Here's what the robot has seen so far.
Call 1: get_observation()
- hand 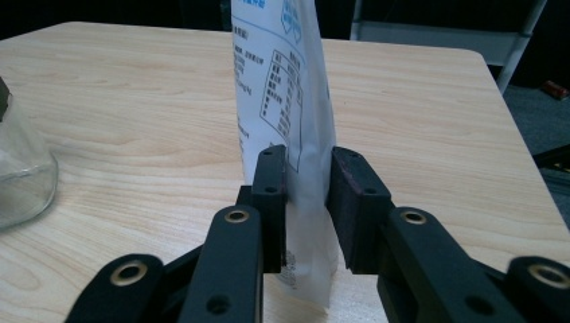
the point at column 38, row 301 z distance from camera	15.0 centimetres.
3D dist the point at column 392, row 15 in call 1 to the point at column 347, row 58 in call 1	133.4 centimetres.
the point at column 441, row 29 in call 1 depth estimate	136.7 centimetres.
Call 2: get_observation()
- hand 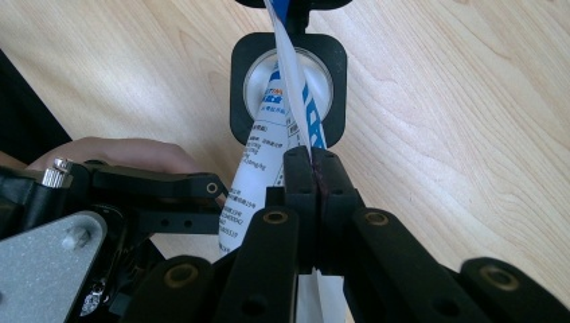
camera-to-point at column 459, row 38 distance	26.4 centimetres.
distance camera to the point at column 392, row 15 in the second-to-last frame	149.1 centimetres.
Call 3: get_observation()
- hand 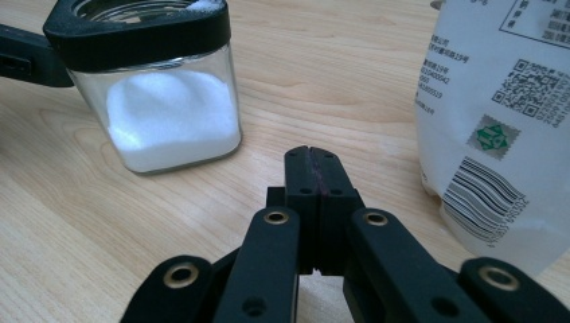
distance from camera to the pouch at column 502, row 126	9.9 centimetres.
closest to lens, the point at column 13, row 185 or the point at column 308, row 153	The point at column 308, row 153.
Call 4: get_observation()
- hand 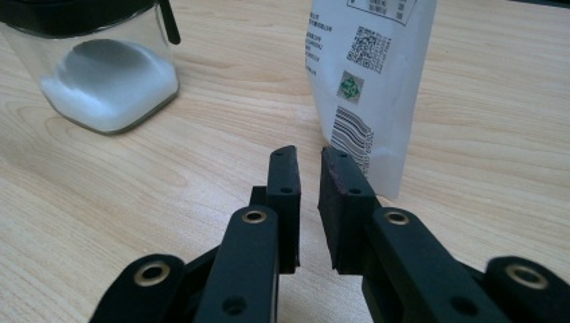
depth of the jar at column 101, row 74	16.6 centimetres.
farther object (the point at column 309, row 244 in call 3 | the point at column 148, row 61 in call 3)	The point at column 148, row 61 in call 3.
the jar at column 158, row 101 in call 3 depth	13.7 centimetres.
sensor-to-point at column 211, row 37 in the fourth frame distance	30.1 centimetres.
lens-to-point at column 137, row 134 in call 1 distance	27.1 centimetres.
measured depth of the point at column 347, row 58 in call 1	40.1 centimetres.
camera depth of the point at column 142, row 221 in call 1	19.0 centimetres.
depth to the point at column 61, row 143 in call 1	26.4 centimetres.
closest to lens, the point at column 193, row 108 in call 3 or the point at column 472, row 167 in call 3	The point at column 472, row 167 in call 3.
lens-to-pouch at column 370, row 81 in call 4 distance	12.6 centimetres.
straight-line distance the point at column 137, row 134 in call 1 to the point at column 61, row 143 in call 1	6.8 centimetres.
